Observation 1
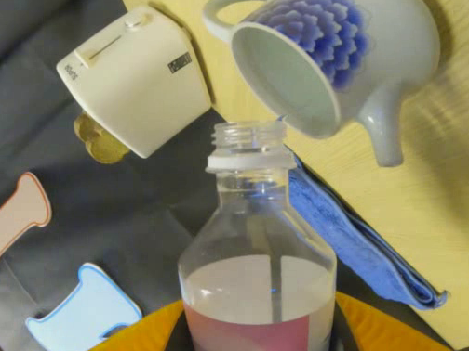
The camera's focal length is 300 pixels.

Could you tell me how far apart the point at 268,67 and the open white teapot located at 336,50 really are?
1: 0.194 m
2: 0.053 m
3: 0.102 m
2
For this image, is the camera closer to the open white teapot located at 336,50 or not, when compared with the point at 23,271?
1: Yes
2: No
1
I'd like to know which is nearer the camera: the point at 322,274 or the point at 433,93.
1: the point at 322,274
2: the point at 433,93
1
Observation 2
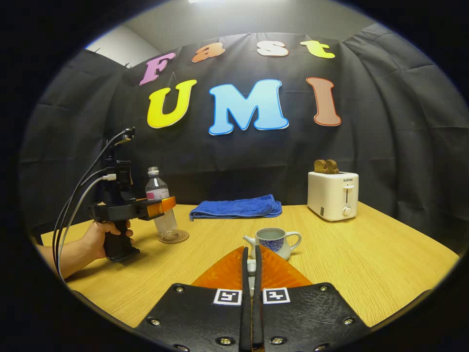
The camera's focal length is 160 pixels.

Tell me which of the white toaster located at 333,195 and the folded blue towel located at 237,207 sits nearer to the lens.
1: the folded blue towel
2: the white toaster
2
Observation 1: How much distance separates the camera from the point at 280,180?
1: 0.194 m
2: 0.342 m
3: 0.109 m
3
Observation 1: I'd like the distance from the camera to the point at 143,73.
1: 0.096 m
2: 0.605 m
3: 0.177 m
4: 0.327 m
4
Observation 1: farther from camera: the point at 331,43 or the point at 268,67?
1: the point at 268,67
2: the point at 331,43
1
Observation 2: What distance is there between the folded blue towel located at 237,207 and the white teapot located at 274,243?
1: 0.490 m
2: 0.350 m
2
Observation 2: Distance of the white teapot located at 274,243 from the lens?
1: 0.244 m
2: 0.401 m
1
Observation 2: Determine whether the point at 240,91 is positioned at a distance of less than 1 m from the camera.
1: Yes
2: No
1
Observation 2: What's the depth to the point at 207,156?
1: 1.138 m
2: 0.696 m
2
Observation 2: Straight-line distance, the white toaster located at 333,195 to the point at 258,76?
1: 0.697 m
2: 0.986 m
1
